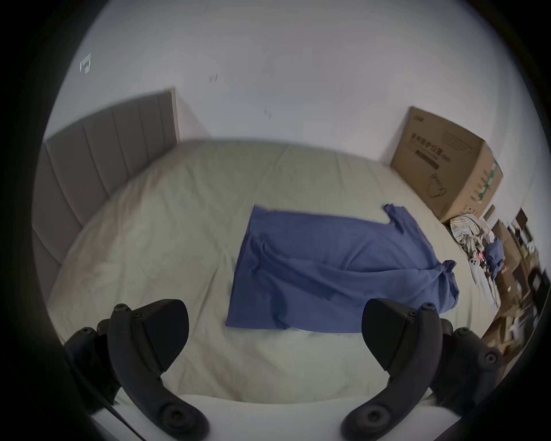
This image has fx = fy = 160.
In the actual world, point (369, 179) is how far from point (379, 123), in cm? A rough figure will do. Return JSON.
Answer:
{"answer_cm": 48}
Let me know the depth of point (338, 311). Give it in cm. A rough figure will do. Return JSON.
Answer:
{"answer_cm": 25}
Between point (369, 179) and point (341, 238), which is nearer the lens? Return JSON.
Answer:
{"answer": "point (341, 238)"}
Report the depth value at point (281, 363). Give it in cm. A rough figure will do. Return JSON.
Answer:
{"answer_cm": 19}
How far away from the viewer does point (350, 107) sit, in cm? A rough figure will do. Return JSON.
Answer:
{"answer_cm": 74}
